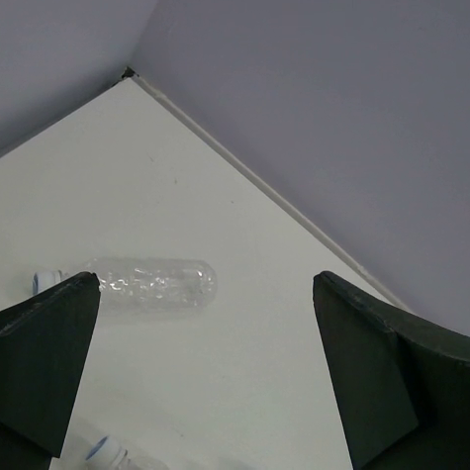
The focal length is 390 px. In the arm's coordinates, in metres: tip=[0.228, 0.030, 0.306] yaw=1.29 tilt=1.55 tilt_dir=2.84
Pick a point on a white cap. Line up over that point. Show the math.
White cap: pixel (107, 454)
Going straight down, the gripper lands at: (37, 424)
Gap right in the image ≈ 0.063 m
Gap up in the image ≈ -0.021 m
Image right, in the arm's axes = (cos(yaw), sin(yaw)) = (cos(1.29), sin(1.29)) = (0.277, 0.961)
Image up, in the arm's axes = (-sin(yaw), cos(yaw)) = (-0.961, 0.277)
Move = gap right * image right + gap up * image up = 0.063 * (0.277, 0.961) + (-0.021) * (-0.961, 0.277) = (0.038, 0.055) m
Goal = tip + move = (0.228, 0.030) + (0.038, 0.055) = (0.266, 0.085) m
Distance to move = sqrt(0.038^2 + 0.055^2) = 0.067 m
Lined up to begin with (within 0.02 m)? 0.067 >= 0.02, so no
